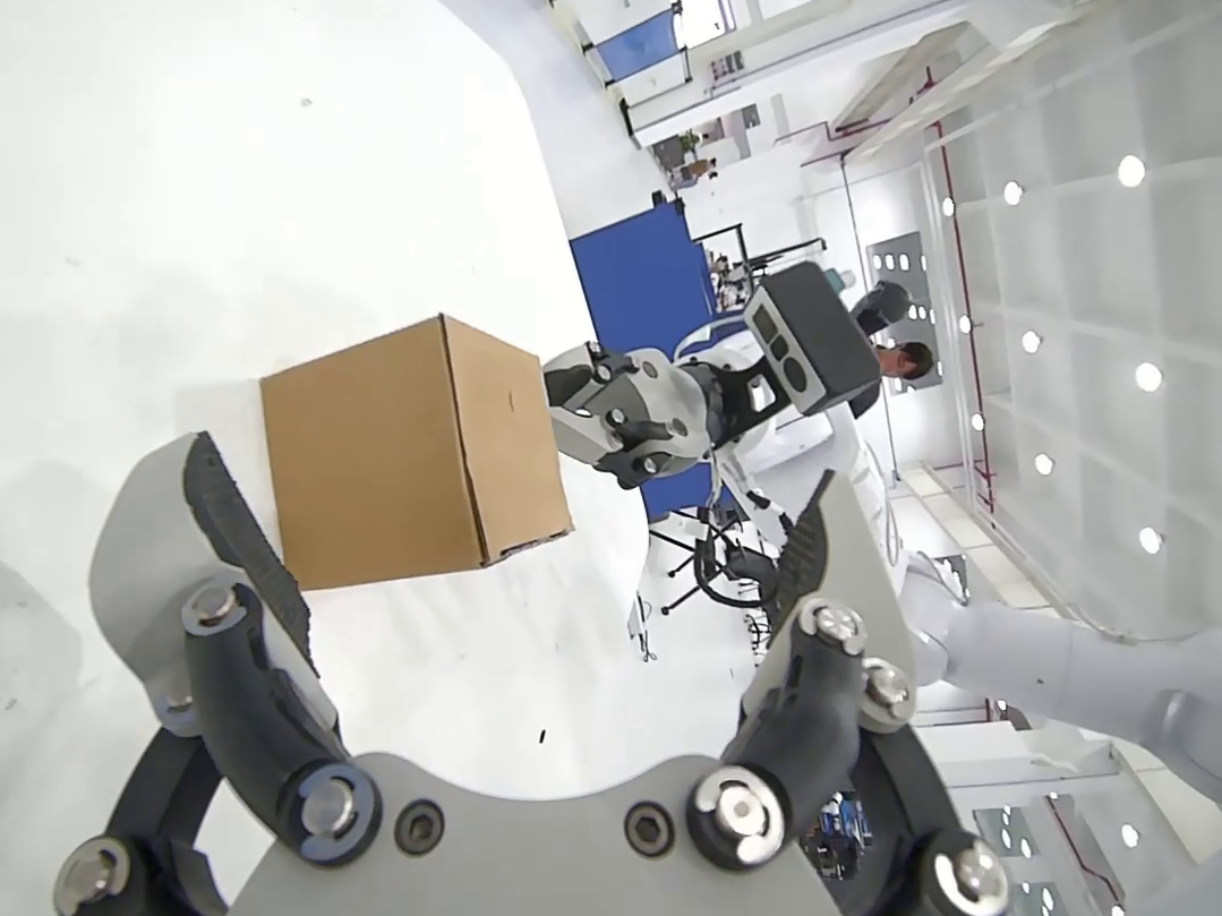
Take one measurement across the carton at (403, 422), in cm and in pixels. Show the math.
True span ≈ 8.1 cm
Edge pixels: (386, 334), (434, 574)
Span in pixels = √((434 - 386)² + (574 - 334)²) = 245 px
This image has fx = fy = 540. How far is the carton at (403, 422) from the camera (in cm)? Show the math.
Distance = focal length · true span / span in pixels = 540 · 8.1 / 245 = 17.9 cm
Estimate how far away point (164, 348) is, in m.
0.168
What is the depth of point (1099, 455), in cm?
495.6
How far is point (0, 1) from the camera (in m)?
0.136
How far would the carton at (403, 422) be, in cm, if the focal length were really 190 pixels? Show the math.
Distance = focal length · true span / span in pixels = 190 · 8.1 / 245 = 6.3 cm
